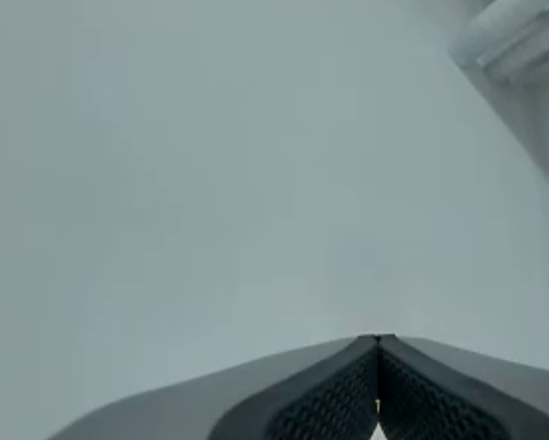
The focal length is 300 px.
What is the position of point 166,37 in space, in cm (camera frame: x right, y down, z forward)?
(-31.2, -46.8, 74.5)

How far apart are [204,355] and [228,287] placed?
15.9 cm

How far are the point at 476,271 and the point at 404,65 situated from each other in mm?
740

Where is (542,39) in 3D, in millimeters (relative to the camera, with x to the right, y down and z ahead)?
(907, -653, 667)

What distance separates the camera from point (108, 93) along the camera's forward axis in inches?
27.78

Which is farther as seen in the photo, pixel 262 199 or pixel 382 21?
pixel 382 21

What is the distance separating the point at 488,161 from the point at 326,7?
79.0cm

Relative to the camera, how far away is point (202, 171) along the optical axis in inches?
28.47

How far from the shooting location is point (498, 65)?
0.89m

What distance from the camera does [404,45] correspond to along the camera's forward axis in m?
0.88

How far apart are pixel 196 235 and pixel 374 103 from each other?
2.004 feet

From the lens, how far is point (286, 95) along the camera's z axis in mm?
779

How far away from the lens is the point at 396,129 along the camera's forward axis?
823mm

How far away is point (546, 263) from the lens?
0.87 meters

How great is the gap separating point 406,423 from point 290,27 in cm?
96.5

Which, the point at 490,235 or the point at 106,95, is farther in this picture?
the point at 490,235

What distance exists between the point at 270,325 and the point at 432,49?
106.8 cm

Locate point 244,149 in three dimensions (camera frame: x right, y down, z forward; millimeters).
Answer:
(-77, -171, 744)

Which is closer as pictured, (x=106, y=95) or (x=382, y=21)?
(x=106, y=95)

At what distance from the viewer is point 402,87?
0.85m

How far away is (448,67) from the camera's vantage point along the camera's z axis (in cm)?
90.1
